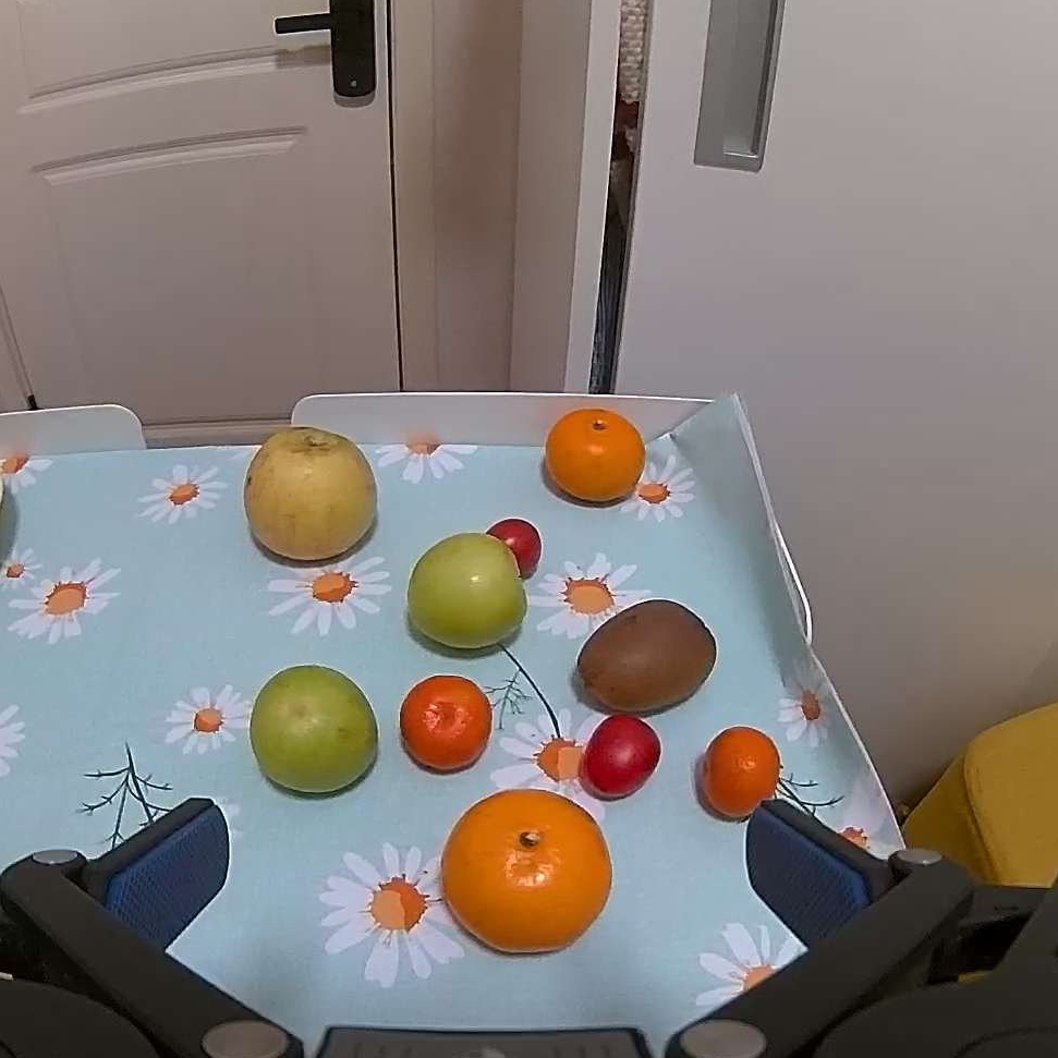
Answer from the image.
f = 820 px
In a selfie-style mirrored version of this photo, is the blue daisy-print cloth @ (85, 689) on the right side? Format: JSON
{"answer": "yes"}

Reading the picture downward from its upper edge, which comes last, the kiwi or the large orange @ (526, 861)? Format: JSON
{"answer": "the large orange"}

